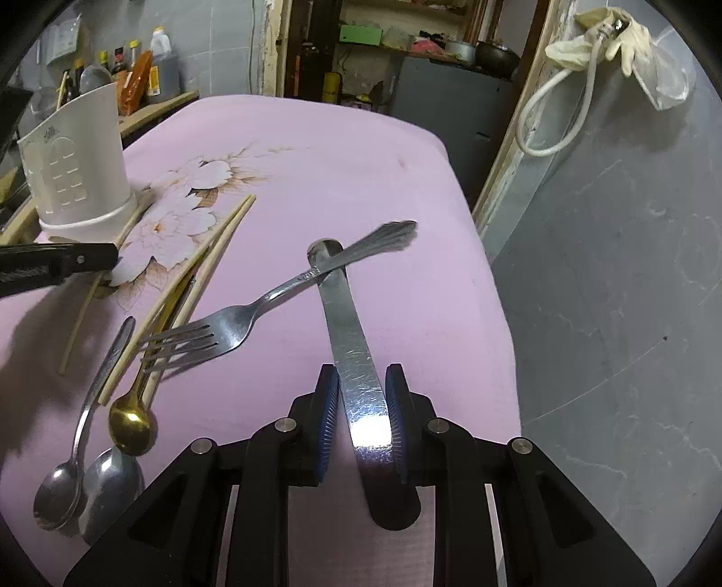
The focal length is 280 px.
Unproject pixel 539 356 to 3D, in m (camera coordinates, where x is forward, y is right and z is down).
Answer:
(0.615, 0.480, 0.146)

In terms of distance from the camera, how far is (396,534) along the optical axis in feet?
0.283

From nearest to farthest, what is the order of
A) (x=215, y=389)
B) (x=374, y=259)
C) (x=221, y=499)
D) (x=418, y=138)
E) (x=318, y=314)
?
(x=221, y=499)
(x=215, y=389)
(x=318, y=314)
(x=374, y=259)
(x=418, y=138)

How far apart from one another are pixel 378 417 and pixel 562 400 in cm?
62.2

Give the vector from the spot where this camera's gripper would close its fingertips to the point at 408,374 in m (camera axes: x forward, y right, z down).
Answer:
(0.003, 0.024, -0.001)

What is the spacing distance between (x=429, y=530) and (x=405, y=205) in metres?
0.223

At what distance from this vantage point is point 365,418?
0.364ft

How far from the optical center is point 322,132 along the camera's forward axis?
305 millimetres

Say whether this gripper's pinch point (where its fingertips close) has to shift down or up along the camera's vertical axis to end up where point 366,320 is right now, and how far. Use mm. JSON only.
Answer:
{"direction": "up", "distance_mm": 26}

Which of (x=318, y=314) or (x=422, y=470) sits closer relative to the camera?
(x=422, y=470)

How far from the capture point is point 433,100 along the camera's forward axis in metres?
0.828

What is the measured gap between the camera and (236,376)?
0.122 m

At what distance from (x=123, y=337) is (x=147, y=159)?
270 mm

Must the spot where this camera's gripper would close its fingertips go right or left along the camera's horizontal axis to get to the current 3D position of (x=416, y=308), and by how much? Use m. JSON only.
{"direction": "right", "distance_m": 0.032}

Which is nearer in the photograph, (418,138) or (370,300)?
(370,300)

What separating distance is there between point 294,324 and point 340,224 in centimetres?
8.7

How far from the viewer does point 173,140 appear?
27.2 cm

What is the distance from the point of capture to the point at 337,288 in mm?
157

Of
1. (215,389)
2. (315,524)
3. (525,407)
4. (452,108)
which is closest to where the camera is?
(315,524)

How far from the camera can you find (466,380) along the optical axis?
0.437ft

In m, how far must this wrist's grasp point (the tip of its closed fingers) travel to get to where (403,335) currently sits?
0.033

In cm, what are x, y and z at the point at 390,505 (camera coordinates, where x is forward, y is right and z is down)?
(8.9, 1.3, 8.1)

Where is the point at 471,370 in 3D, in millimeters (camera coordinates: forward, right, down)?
(137, 60, 37)

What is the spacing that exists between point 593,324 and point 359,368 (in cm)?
59.2

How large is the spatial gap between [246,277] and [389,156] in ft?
0.701

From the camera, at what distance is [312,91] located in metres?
1.149
